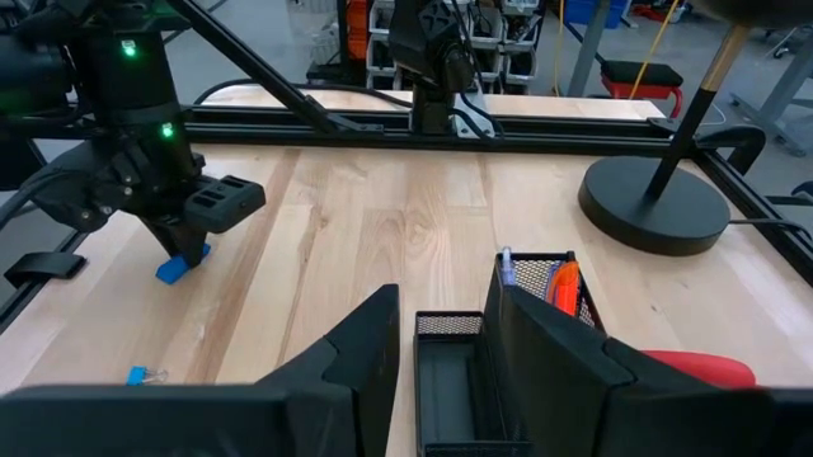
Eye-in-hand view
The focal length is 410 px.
From the camera's view, which way would the orange pen seen at (563, 291) have to be slid to move it toward the gripper, right or left? -> left
Would pulling the small blue block seen at (173, 268) toward the orange pen seen at (563, 291) mean dragging it to the right in the image? -> yes
Would the centre of the photo get closer to the small blue block seen at (173, 268) if the small blue block seen at (173, 268) were nudged slightly rightward? -> yes
